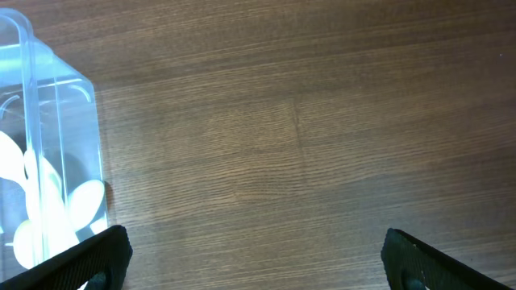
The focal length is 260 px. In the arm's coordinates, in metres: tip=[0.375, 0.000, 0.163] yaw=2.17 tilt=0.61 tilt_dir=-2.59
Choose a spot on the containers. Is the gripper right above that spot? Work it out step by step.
Containers: at (56, 161)
Where the gripper would land: (251, 209)
Offset right in the picture ≈ -0.206 m
Offset up in the picture ≈ 0.048 m
Picture right, in the arm's axes = (cos(yaw), sin(yaw)) = (cos(2.17), sin(2.17)) = (-0.564, 0.826)
Picture up, in the arm's axes = (-sin(yaw), cos(yaw)) = (-0.826, -0.564)
Move = offset right × picture right + offset up × picture up = -0.206 × (-0.564, 0.826) + 0.048 × (-0.826, -0.564) = (0.077, -0.197) m
Target = tip + move = (0.375, 0.000) + (0.077, -0.197) = (0.452, -0.197) m
Distance to move = √(0.077² + (-0.197)²) = 0.212 m
Lined up (within 0.02 m)? 0.212 ≥ 0.02, so no
